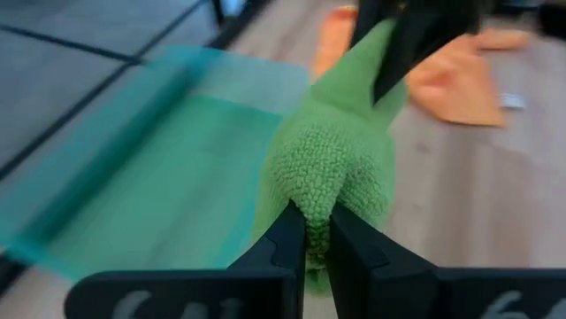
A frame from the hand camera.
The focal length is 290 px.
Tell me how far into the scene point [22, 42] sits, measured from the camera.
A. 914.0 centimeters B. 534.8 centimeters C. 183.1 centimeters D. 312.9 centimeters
C. 183.1 centimeters
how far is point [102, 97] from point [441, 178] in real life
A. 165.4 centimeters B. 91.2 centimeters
A. 165.4 centimeters
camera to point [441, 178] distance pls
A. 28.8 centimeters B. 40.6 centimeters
A. 28.8 centimeters
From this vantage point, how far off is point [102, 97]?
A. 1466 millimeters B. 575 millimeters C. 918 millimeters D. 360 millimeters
A. 1466 millimeters
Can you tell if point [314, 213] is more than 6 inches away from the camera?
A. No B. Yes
A. No
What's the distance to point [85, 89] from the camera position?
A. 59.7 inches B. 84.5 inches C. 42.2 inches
A. 59.7 inches
